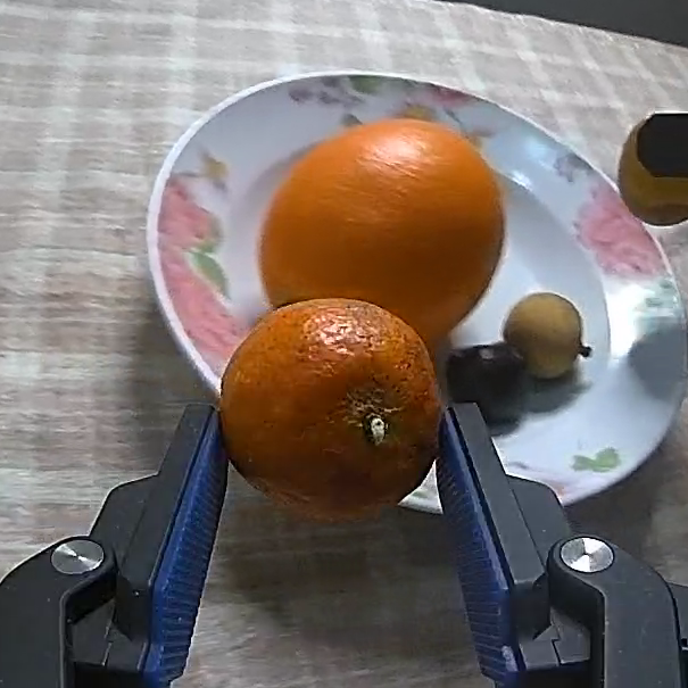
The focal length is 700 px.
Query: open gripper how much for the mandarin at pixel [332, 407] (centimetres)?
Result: 3.6 cm or so.
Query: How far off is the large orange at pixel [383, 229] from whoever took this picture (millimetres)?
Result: Estimated at 175 mm.
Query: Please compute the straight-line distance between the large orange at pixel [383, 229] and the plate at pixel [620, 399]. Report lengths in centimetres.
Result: Around 9.6 cm.
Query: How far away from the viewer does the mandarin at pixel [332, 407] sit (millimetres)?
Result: I'd estimate 105 mm.
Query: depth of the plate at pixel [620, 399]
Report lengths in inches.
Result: The plate at pixel [620, 399] sits about 7.9 in away.
